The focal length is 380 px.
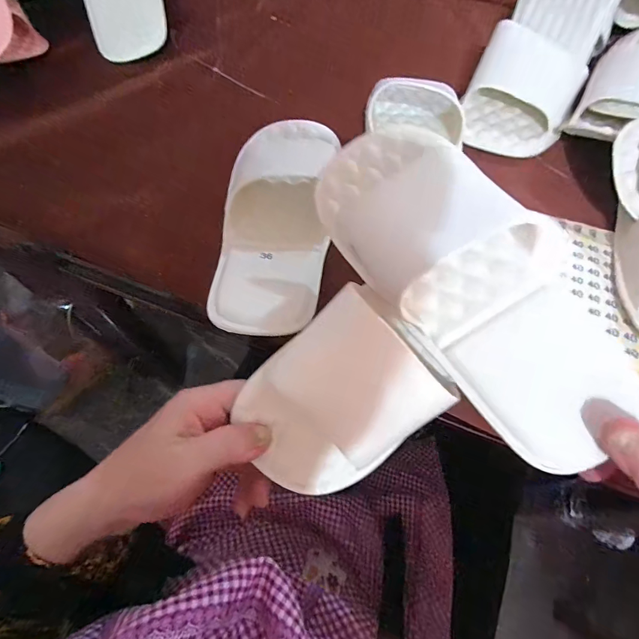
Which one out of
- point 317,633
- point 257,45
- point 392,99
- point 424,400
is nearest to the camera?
point 424,400

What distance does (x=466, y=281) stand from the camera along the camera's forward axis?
0.230m

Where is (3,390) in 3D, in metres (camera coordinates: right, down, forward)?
(-0.653, 0.147, 0.776)

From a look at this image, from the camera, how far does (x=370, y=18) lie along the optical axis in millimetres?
534

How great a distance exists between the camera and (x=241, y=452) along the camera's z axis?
22.1cm

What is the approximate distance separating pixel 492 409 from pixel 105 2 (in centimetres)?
60.4

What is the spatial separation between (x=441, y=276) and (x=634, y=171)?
24.1cm

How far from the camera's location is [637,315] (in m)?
0.294

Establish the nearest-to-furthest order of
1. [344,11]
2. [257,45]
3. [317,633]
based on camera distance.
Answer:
[317,633] < [257,45] < [344,11]

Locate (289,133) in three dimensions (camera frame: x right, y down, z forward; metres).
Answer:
(-0.029, -0.180, 0.365)

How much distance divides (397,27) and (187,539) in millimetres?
709

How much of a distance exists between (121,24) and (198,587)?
0.584m

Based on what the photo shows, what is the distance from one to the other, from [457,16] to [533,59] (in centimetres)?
18.7

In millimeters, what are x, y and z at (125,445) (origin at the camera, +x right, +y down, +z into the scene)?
(-120, 78, 232)

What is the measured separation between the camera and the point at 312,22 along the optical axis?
0.525 metres

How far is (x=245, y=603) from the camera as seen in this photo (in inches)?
9.44

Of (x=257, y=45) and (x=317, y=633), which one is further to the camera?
(x=257, y=45)

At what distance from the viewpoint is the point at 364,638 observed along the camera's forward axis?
26.8 cm

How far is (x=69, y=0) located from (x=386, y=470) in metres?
0.688

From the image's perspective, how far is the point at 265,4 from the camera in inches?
20.71

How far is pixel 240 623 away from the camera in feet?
0.772

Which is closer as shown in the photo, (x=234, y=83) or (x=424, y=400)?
(x=424, y=400)

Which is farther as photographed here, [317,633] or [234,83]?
[234,83]
